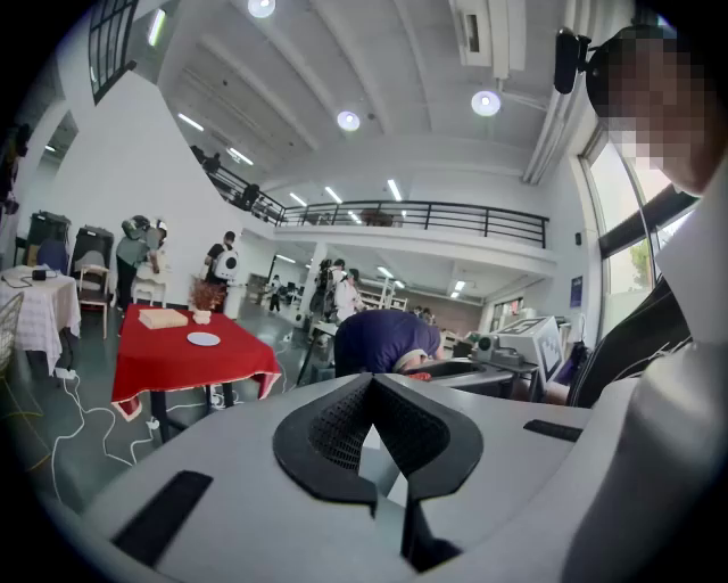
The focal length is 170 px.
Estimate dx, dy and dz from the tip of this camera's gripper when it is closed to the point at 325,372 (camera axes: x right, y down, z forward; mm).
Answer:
(-479, 863, 1678)

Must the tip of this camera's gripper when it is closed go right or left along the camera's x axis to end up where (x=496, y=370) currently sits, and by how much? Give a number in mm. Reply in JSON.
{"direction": "right", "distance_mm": 134}

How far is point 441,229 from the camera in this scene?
3.547 meters

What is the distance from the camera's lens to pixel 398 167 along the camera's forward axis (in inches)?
147.51

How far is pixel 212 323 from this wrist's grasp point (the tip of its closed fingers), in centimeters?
123.6

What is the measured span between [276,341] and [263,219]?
13.921 ft

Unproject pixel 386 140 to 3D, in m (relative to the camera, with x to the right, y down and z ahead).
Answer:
(0.454, -3.782, 3.506)

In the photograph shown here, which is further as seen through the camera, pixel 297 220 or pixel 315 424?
pixel 297 220

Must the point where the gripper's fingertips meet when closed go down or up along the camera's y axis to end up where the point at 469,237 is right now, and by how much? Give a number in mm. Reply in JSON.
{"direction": "up", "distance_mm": 1115}

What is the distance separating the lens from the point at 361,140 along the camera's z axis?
12.074ft

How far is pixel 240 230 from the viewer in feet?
10.609

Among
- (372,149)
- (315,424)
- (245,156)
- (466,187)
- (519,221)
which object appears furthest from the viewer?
(245,156)

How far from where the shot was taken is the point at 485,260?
2.936 m

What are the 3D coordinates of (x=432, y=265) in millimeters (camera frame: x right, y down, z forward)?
(1669, -648, 4261)

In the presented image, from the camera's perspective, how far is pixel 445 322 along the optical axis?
19.560ft

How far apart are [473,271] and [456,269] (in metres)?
0.476

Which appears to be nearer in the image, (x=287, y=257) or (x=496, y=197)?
(x=496, y=197)

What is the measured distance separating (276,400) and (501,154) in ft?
16.432

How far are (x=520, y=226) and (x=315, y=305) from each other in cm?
458.3

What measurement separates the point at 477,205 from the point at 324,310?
12.696 ft

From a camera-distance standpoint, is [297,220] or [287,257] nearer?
[297,220]

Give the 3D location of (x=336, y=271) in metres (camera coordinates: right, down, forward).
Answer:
(-0.623, -0.379, 3.309)

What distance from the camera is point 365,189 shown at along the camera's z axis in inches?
169.42

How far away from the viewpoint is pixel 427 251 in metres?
3.395

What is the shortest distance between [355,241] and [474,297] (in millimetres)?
4836

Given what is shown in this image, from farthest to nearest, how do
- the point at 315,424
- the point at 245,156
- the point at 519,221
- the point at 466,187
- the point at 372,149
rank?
the point at 245,156 → the point at 372,149 → the point at 466,187 → the point at 519,221 → the point at 315,424

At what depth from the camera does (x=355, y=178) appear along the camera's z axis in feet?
13.820
